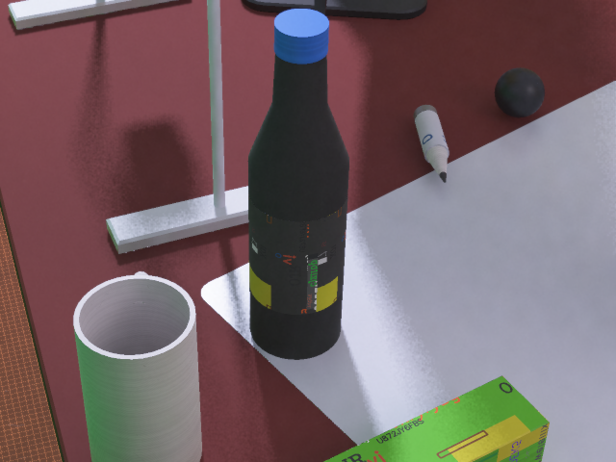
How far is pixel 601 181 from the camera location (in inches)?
38.60

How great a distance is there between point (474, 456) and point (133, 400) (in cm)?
19.2

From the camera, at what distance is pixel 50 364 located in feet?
2.701

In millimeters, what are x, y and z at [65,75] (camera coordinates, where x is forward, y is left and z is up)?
(1077, 201, 129)

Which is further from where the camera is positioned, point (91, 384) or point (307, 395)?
point (307, 395)

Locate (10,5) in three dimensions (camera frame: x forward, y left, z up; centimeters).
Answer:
(114.0, 26.2, 19.9)

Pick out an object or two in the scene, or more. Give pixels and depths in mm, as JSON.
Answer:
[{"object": "bottle", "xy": [297, 199], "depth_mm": 745}, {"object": "marker", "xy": [432, 139], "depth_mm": 986}]

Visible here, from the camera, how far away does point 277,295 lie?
79.7cm

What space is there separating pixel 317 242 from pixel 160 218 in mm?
186

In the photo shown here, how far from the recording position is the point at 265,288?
2.623 feet

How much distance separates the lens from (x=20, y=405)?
1.826 meters

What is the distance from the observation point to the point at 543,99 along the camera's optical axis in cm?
102.9

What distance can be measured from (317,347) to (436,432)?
0.402 feet

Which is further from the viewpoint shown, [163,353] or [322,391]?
[322,391]

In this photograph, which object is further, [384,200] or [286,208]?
[384,200]

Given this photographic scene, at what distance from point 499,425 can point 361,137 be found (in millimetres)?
343

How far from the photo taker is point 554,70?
1.098 m

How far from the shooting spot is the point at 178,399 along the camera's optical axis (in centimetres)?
70.8
